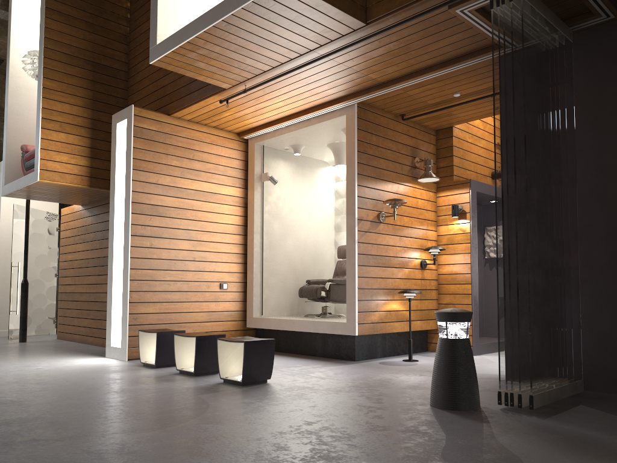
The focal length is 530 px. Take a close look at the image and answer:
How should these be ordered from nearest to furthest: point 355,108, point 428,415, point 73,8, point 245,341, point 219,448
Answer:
point 219,448 → point 428,415 → point 245,341 → point 355,108 → point 73,8

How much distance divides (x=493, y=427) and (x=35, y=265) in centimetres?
890

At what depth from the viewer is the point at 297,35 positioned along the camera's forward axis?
469 centimetres

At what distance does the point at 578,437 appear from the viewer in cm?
299

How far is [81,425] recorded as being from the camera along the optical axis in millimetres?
3237

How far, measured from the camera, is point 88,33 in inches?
289

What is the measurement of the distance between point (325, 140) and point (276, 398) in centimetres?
430

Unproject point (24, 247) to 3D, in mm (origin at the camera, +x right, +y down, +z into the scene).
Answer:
(-4632, -175, 8701)

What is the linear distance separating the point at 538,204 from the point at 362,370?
2586mm

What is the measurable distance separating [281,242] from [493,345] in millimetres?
3292

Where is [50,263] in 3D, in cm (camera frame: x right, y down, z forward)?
(-488, 9, 1011)

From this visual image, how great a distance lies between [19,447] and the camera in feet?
9.12

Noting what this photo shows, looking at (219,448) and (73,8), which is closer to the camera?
(219,448)

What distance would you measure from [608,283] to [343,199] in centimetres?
475

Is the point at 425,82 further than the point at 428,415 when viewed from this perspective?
Yes

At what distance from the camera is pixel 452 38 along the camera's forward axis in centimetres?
474

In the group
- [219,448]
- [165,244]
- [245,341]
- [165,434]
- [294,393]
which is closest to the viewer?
[219,448]

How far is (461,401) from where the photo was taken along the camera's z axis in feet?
12.0

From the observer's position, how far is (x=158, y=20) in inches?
205

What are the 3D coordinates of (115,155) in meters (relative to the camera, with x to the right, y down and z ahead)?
(-2.43, -1.30, 6.74)

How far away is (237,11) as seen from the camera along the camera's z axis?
14.1 ft

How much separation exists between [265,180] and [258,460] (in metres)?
5.43

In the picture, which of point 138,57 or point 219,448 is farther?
point 138,57
